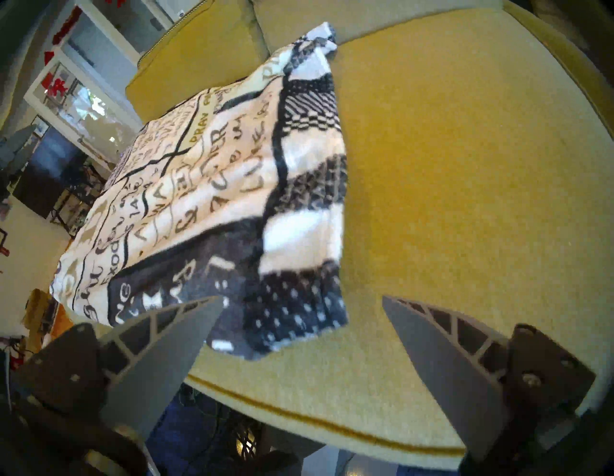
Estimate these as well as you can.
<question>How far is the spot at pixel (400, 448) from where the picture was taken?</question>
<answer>5.0 inches</answer>
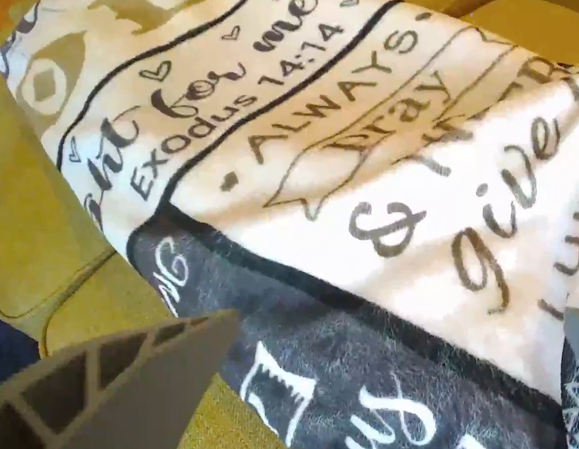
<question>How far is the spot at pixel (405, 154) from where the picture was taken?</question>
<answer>10.8 inches</answer>
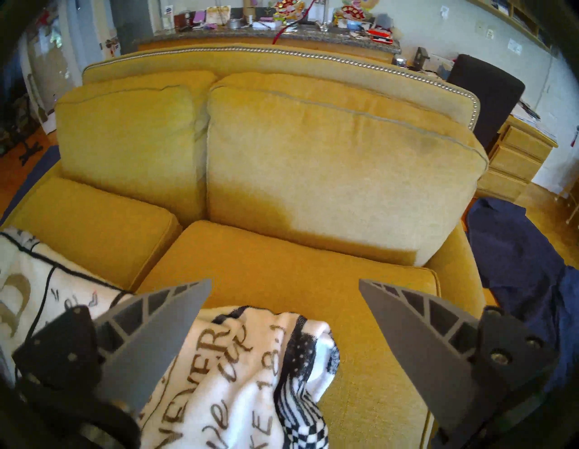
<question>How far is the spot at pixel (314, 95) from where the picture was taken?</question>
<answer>17.4 inches</answer>
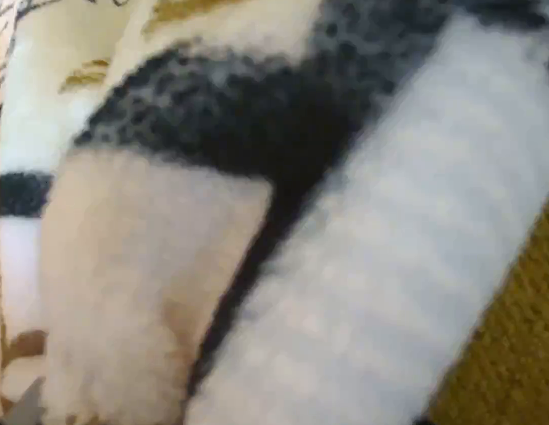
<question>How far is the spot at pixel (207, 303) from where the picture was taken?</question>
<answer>2.8 inches</answer>
